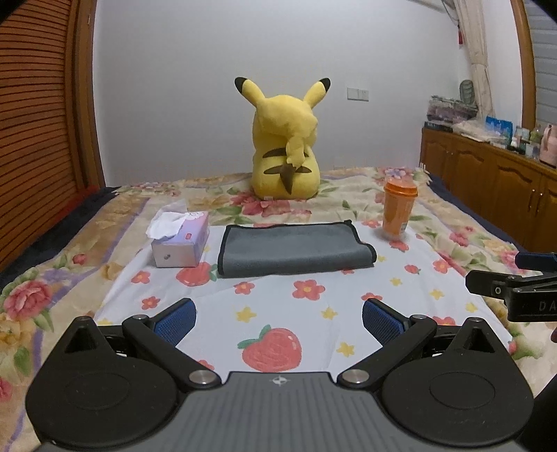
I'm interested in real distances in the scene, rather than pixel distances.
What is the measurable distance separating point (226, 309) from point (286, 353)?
0.121m

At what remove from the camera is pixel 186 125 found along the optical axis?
1.583 metres

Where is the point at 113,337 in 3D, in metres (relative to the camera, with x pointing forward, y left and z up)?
(0.082, 0.067, -0.038)

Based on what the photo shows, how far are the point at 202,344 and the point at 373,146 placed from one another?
6.224 ft

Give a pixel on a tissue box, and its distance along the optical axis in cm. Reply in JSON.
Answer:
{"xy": [181, 240], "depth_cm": 45.9}

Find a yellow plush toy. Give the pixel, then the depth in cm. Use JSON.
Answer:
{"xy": [285, 139], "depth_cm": 77.0}

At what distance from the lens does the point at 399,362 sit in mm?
65

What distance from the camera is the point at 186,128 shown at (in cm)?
159.2

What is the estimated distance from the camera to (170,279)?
0.443m

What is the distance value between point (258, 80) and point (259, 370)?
174.0 centimetres

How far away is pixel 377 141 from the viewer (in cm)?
178.2

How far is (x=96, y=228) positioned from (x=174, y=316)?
69.5 centimetres

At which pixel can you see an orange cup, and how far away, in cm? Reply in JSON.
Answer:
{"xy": [399, 209], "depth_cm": 53.4}

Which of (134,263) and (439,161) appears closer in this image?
(134,263)

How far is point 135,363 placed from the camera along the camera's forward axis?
0.193 ft

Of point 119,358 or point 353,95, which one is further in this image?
point 353,95

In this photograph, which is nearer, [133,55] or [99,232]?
[99,232]

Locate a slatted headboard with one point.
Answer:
(35, 122)

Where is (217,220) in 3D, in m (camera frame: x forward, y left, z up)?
(0.721, 0.183, 0.057)

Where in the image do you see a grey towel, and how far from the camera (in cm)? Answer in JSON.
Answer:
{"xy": [292, 249], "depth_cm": 51.5}

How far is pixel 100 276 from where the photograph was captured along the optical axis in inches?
17.75

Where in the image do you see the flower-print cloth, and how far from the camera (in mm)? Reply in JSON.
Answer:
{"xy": [279, 303], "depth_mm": 397}

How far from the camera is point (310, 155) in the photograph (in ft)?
2.810
